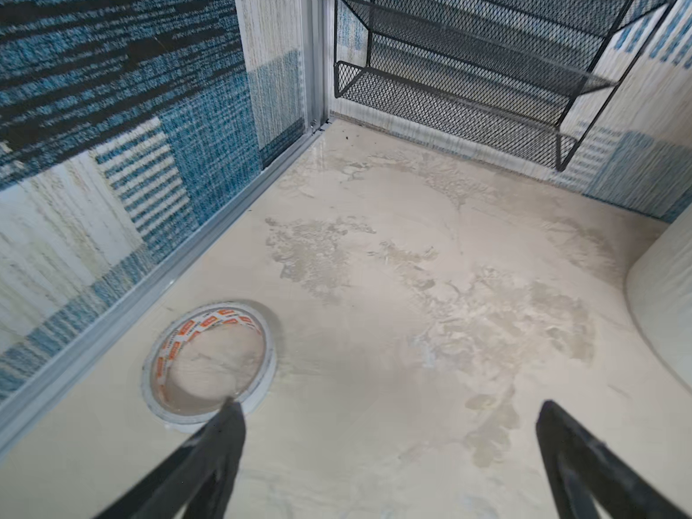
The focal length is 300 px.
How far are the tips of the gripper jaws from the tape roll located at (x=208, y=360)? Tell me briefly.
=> The tape roll located at (x=208, y=360) is 8.7 in away.
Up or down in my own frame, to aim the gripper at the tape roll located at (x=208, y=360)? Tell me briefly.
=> It's down in the gripper's frame.
